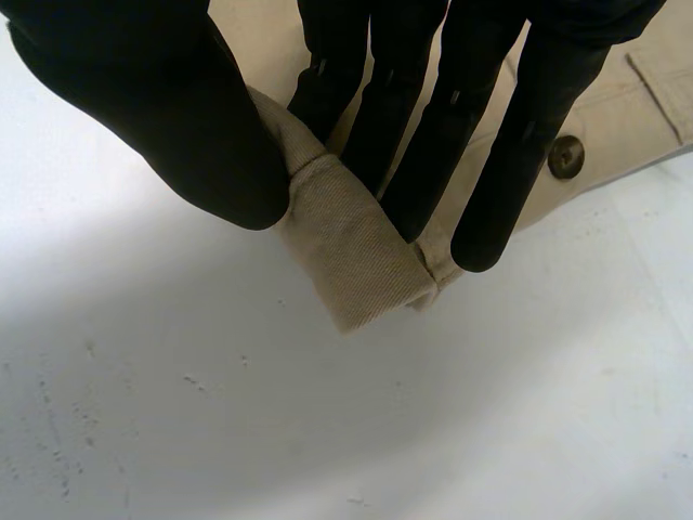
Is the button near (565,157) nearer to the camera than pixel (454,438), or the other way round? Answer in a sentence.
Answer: For pixel (454,438) versus the button near (565,157), closer to the camera is pixel (454,438).
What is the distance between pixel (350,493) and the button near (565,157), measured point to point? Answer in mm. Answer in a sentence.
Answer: The button near (565,157) lies at a distance from pixel (350,493) of about 177 mm.
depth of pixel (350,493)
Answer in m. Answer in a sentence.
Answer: Pixel (350,493) has a depth from the camera of 0.140 m.
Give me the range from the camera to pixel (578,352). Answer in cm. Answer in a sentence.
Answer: Pixel (578,352) lies at roughly 17.6 cm from the camera.
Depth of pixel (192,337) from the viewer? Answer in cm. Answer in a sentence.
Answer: The camera is separated from pixel (192,337) by 14.1 cm.
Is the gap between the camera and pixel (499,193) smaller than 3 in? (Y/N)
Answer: N
